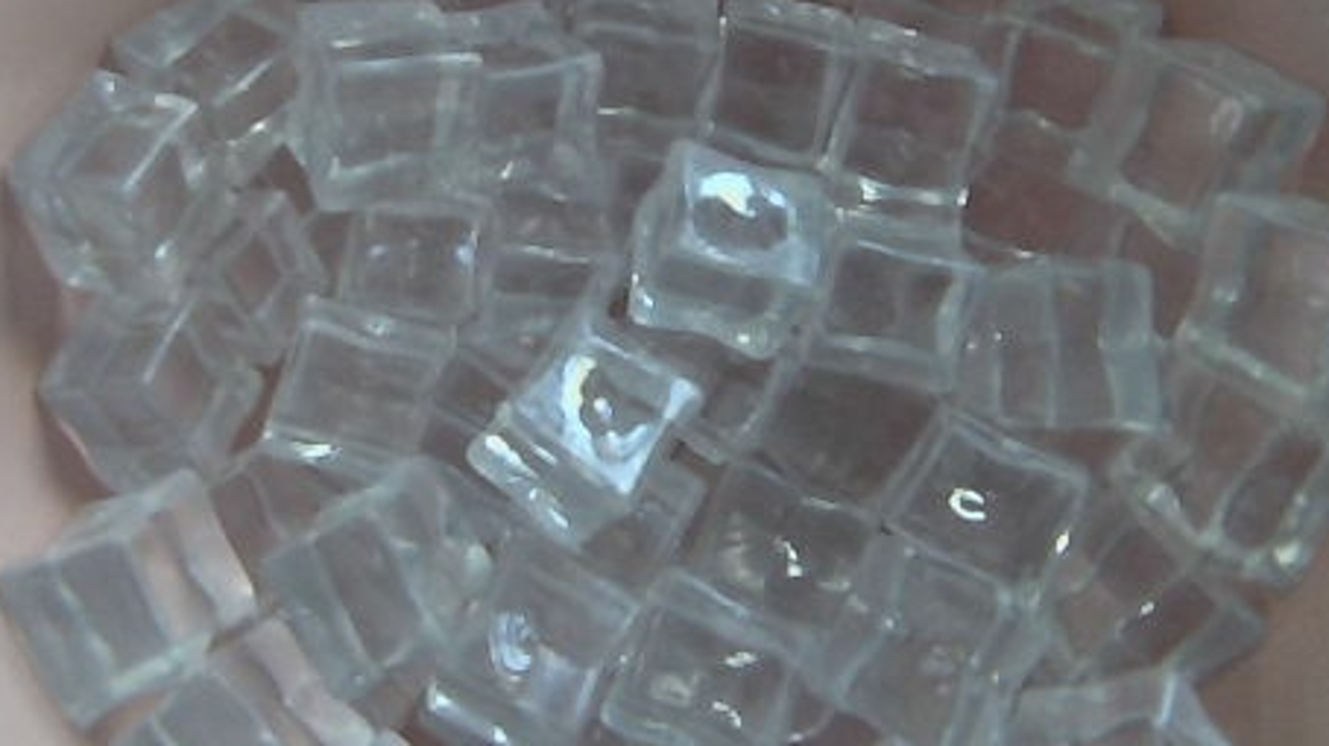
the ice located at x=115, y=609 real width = 2.9 cm.
